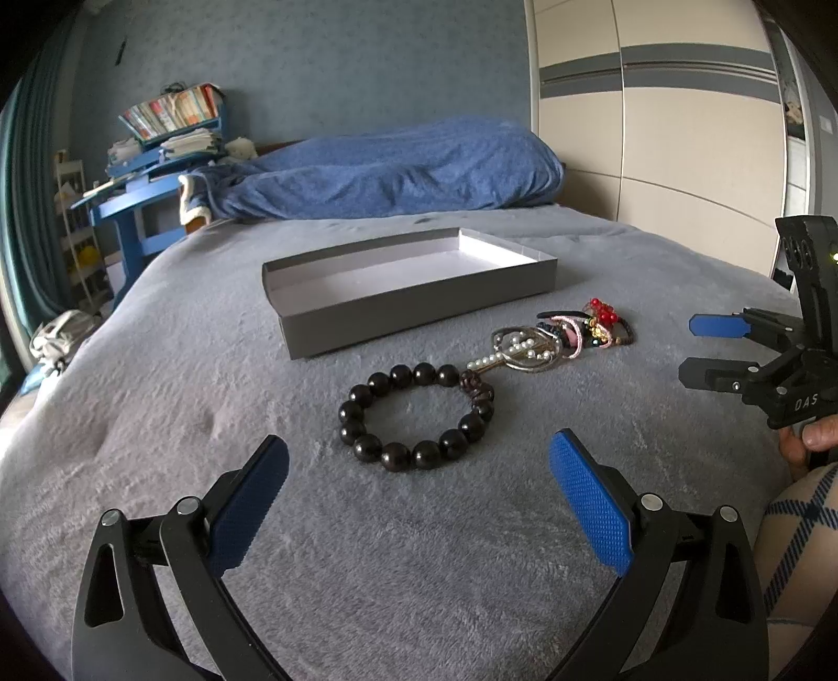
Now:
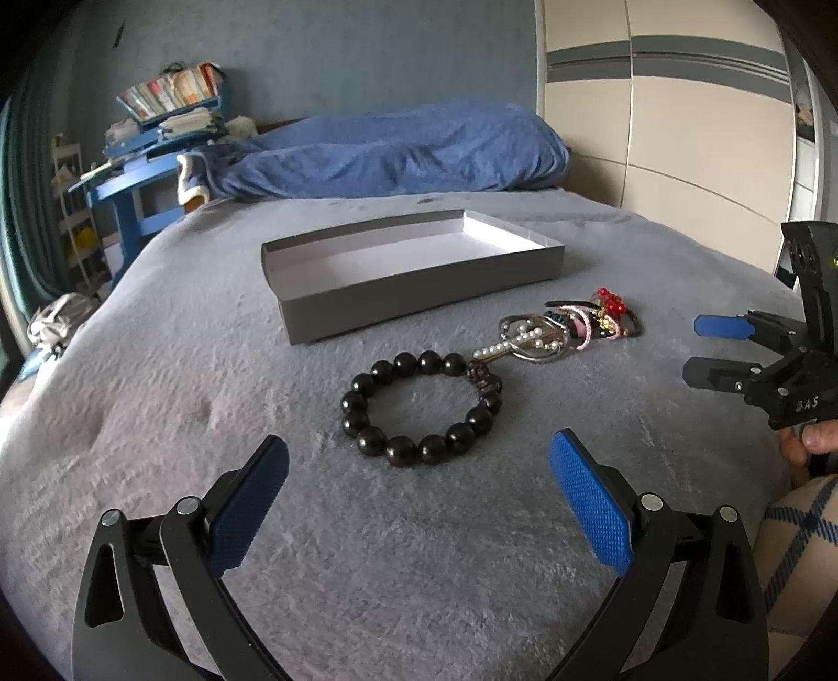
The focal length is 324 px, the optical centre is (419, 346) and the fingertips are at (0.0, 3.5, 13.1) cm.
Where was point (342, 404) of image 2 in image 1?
[339, 413]
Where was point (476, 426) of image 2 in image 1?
[469, 432]
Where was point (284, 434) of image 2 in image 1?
[284, 438]
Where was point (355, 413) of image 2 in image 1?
[352, 422]
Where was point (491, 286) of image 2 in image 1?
[486, 300]
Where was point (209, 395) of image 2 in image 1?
[212, 407]
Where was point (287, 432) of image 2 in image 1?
[287, 441]
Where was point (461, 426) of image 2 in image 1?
[454, 433]
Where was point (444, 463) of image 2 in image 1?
[438, 468]
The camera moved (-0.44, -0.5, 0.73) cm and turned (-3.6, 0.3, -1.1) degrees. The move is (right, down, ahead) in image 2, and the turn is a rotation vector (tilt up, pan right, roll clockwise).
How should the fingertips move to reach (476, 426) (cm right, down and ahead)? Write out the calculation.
Same point in image 1: (469, 432)
Lens distortion: too large to triangulate
Depth by eye: about 15.2 cm
Right of the camera: about 2.8 cm
Down from the camera: about 3.9 cm
From the fingertips = (right, down, depth) - fingertips = (2.8, 3.9, 15.2) - (0.0, 3.5, 13.1) = (2.8, 0.4, 2.1) cm
Between the fingers? no
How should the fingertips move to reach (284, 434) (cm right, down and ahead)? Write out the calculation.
Same point in image 1: (284, 438)
Lens distortion: too large to triangulate
Depth by eye: about 15.6 cm
Right of the camera: about -7.1 cm
Down from the camera: about 4.6 cm
From the fingertips = (right, down, depth) - fingertips = (-7.1, 4.6, 15.6) - (0.0, 3.5, 13.1) = (-7.1, 1.1, 2.5) cm
Between the fingers? no
